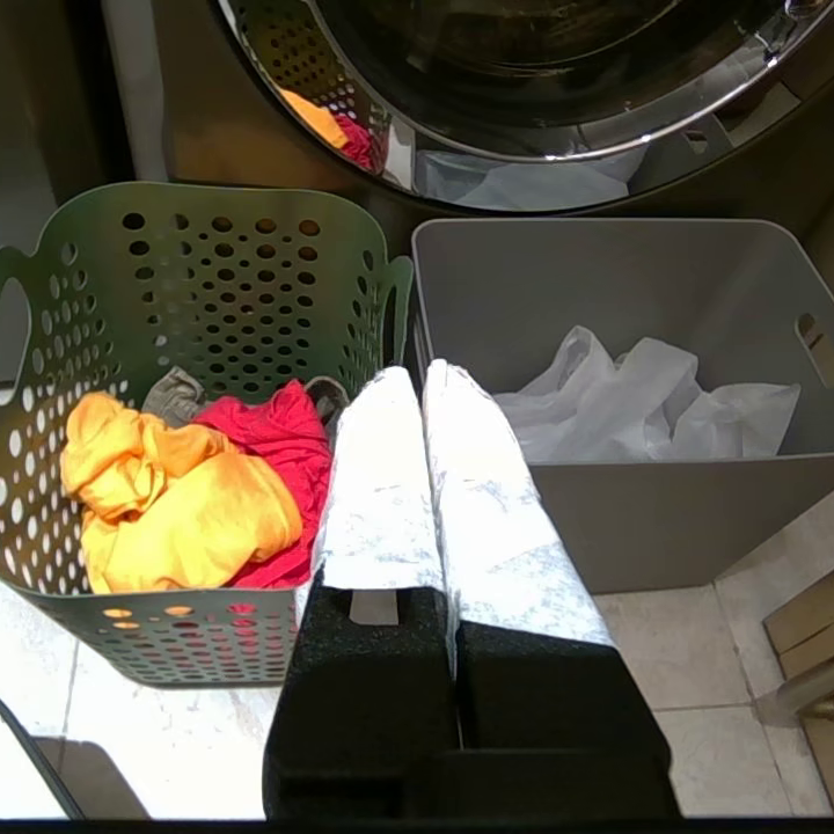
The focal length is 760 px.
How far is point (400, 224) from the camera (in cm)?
67.9
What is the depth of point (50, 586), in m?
0.584
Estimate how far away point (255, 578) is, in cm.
62.1
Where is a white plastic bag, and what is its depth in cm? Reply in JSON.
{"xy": [604, 412], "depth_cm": 68.5}
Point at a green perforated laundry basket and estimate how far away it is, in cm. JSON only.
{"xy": [228, 282], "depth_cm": 72.7}
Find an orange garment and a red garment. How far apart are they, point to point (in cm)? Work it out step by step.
Orange garment: at (192, 511), depth ≈ 62.0 cm
Red garment: at (275, 430), depth ≈ 70.6 cm
Gap across the image ≈ 8.8 cm
Depth gap = 70.6 − 62.0 = 8.6 cm
Total distance = √(gap across the image² + depth gap²) = √(8.8² + 8.6²) = 12.3 cm
